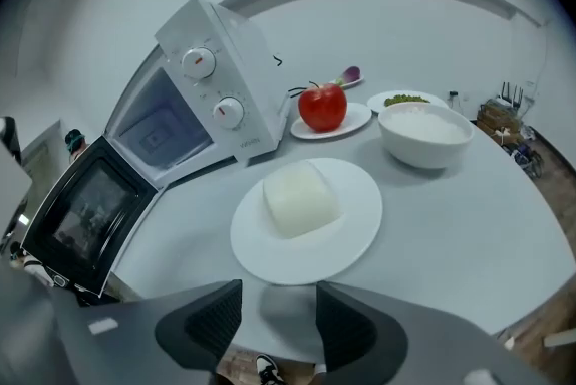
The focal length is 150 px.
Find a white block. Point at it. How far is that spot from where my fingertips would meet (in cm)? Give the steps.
Where the fingertips would meet: pixel (273, 279), depth ~ 10.7 cm
White block: pixel (301, 200), depth ~ 12.4 cm
Ahead = object depth - fingertip depth = 12.4 - 10.7 = 1.7 cm
Right of the fingertips ~ 2.2 cm
Down from the fingertips ~ -5.9 cm
Total distance = sqrt(ahead**2 + right**2 + down**2) = sqrt(1.7**2 + 2.2**2 + (-5.9)**2) = 6.5 cm
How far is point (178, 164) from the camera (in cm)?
33.1
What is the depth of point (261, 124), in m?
0.201
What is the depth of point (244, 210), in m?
0.188
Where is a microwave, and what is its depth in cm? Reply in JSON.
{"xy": [214, 74], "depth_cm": 14.6}
